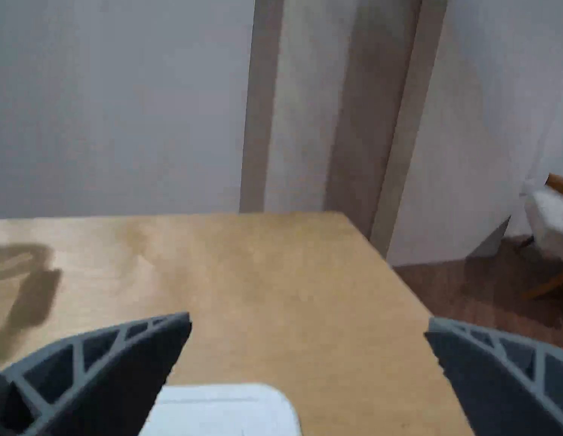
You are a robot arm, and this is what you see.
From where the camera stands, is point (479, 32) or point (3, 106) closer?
point (3, 106)
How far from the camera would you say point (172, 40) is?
1.22 m
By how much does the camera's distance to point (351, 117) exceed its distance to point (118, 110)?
0.48 m
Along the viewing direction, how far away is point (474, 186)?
1.95 m
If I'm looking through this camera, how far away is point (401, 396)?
0.32 m
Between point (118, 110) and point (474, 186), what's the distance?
1.79 m
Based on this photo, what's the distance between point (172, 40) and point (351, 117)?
0.89 m
